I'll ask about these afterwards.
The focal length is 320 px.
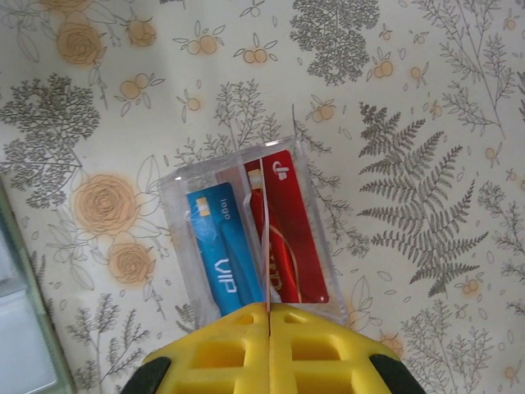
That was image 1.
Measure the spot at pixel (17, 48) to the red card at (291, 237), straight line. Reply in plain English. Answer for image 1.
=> Approximately 20.9cm.
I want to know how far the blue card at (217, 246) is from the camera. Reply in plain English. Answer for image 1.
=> Around 19.0cm.
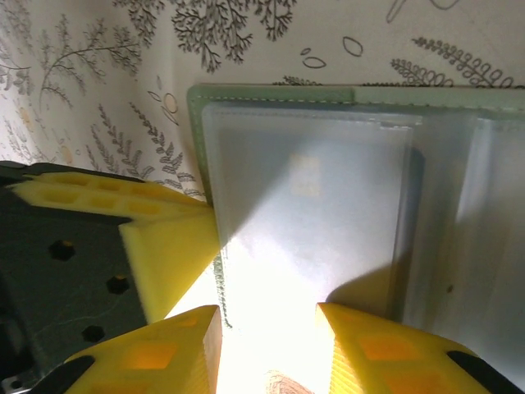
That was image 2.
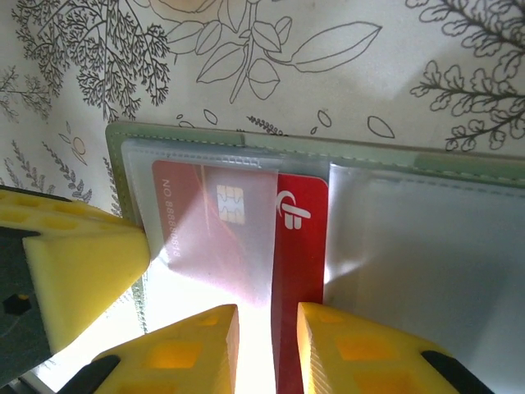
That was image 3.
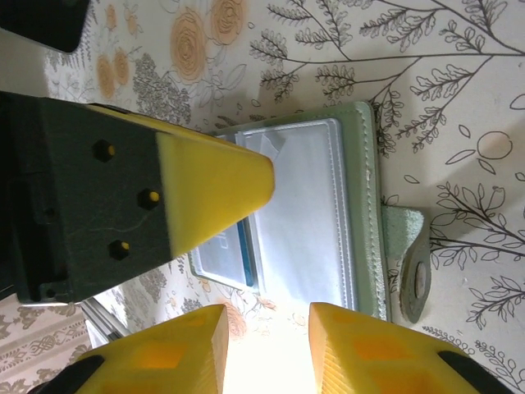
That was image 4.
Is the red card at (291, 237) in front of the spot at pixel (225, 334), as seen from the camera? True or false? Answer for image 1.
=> false
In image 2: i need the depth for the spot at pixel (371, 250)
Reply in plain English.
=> 8.0cm.
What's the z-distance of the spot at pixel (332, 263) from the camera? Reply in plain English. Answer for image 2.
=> It's roughly 8.9cm from the lens.
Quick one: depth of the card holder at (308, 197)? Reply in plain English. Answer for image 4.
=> Looks like 14.6cm.
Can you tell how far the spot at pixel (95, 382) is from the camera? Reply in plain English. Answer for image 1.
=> It's about 20.7cm away.
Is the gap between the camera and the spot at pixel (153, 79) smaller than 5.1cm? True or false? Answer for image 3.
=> false
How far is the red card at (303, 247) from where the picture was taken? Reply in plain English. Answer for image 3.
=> About 8.7cm.
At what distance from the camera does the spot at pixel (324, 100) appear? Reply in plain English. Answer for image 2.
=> Maybe 7.9cm.
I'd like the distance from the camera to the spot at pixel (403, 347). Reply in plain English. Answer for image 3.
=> The spot at pixel (403, 347) sits about 6.5cm away.
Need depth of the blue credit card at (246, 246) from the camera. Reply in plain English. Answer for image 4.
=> 18.7cm from the camera.
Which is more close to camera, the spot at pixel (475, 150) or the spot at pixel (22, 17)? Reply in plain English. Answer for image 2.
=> The spot at pixel (475, 150), by the look of it.
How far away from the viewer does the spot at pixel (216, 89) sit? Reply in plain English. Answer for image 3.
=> Roughly 8.9cm from the viewpoint.
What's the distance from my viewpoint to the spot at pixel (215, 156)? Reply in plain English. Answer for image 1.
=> The camera is 22.0cm from the spot at pixel (215, 156).
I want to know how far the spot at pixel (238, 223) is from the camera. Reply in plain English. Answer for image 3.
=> 9.6cm.
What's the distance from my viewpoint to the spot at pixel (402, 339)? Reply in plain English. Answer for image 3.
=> Close to 6.7cm.
